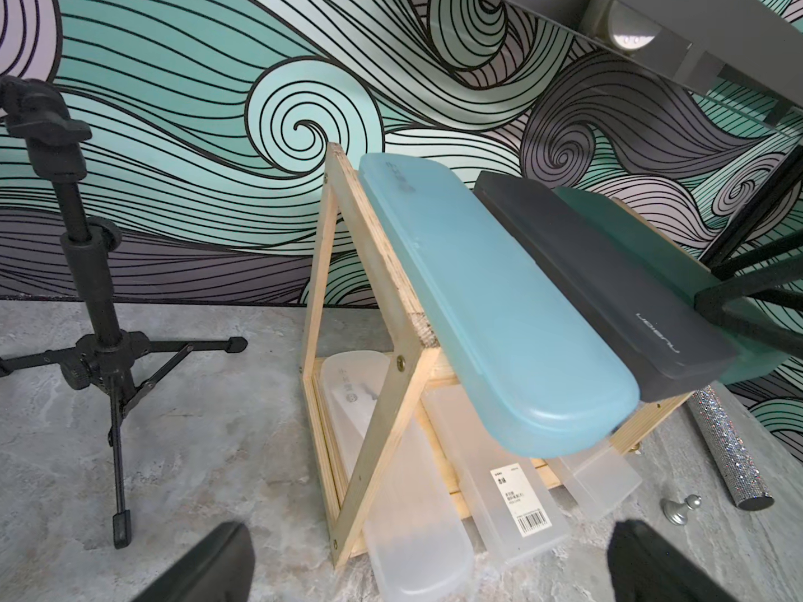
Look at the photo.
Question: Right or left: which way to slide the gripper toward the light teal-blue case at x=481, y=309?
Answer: right

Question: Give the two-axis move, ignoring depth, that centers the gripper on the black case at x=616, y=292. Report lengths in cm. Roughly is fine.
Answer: 11 right, 0 up

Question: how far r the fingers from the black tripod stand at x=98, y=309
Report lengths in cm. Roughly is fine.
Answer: 27

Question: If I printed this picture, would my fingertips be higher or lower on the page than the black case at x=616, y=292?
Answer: lower

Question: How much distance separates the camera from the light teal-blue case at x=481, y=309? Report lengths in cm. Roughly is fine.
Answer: 17

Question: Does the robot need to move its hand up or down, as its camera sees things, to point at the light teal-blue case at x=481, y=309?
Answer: up

